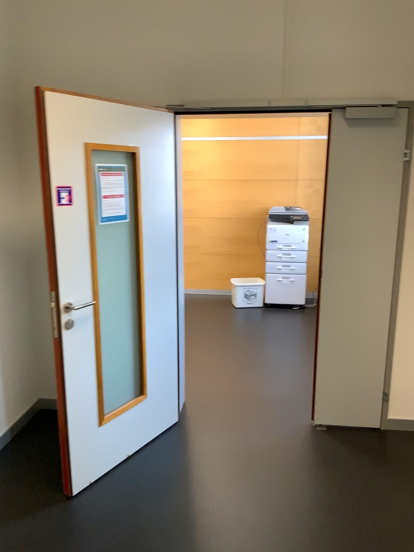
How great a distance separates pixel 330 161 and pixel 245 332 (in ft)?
8.38

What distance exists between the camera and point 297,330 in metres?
4.95

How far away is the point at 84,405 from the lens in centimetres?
238

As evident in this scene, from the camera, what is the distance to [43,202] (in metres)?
2.08

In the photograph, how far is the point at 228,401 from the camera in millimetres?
3396

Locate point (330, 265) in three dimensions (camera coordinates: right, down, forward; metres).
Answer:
(0.77, -0.03, 2.86)

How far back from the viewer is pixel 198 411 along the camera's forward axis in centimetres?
324

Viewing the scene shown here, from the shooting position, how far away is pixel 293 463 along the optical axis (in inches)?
104

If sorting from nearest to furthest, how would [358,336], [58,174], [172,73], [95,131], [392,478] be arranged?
1. [58,174]
2. [95,131]
3. [392,478]
4. [172,73]
5. [358,336]

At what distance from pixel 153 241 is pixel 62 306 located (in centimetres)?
74

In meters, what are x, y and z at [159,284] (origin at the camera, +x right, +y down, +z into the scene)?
(-0.28, 0.09, 2.81)

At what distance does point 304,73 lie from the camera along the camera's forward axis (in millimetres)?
2660

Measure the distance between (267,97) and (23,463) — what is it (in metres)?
2.55

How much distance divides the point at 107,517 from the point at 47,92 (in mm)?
2001

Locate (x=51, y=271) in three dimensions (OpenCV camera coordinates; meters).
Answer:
(-0.72, 0.01, 2.14)

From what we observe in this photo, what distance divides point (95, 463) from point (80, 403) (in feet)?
1.34

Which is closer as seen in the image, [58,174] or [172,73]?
[58,174]

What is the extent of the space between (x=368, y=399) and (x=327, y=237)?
3.60 feet

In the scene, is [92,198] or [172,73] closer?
[92,198]

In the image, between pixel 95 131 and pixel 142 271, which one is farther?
pixel 142 271

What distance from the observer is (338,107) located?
8.71 feet

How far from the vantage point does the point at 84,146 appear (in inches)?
85.7

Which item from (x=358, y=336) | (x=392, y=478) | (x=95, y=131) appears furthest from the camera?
(x=358, y=336)
